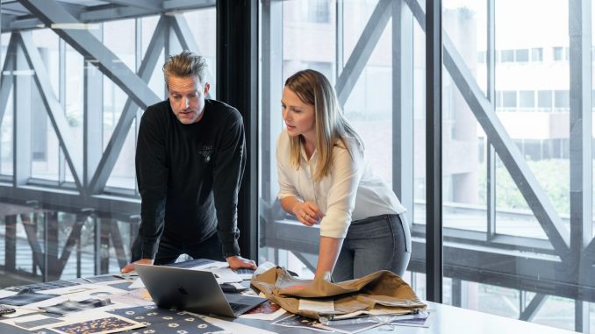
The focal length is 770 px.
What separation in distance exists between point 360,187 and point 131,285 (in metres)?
0.93

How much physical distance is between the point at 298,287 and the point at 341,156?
1.85 feet

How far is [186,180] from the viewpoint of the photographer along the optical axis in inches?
124

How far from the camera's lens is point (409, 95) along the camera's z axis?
4.29m

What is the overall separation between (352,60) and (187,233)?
6.03 feet

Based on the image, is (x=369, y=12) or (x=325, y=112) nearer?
(x=325, y=112)

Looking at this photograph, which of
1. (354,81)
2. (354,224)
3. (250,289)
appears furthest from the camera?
(354,81)

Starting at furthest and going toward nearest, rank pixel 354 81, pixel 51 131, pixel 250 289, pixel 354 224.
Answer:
pixel 354 81
pixel 51 131
pixel 354 224
pixel 250 289

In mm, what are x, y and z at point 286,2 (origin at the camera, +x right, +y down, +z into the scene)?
(-70, -1052, 4922)

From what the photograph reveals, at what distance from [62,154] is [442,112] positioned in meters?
1.93

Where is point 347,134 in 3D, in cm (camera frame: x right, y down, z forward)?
(18, -11, 271)

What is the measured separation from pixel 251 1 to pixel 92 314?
2940 mm

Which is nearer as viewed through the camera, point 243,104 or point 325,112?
point 325,112

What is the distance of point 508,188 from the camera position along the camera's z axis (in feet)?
12.9

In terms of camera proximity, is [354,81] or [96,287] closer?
[96,287]

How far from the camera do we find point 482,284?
4.16m

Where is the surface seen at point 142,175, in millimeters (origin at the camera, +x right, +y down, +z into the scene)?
(-607, 34, 3025)

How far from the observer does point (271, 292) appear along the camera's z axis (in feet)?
7.63

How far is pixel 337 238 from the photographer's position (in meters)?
2.58

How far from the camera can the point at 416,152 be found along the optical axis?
14.2 feet

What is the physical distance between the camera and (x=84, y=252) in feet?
13.5

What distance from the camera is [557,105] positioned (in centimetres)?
364

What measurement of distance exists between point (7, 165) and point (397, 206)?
192 cm
